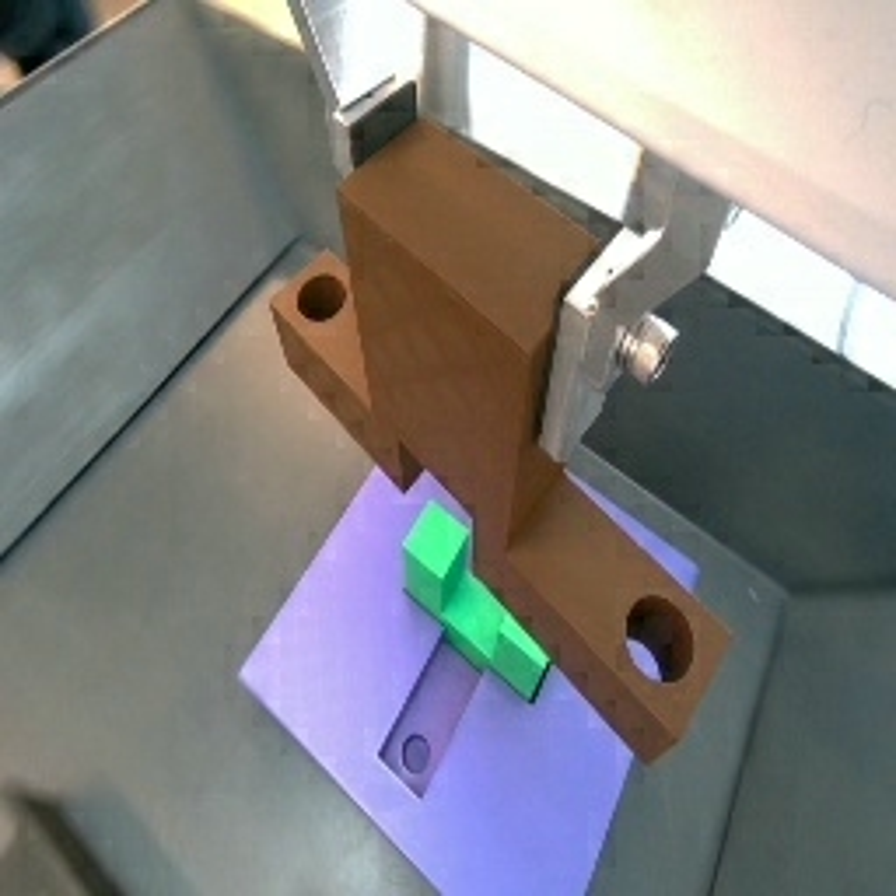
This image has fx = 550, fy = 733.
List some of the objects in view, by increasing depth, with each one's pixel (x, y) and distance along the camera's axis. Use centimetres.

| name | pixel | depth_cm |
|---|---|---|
| green plastic block | [516, 659] | 32.1 |
| purple square plate | [484, 789] | 32.8 |
| green plastic block | [435, 547] | 33.4 |
| green plastic block | [474, 617] | 36.1 |

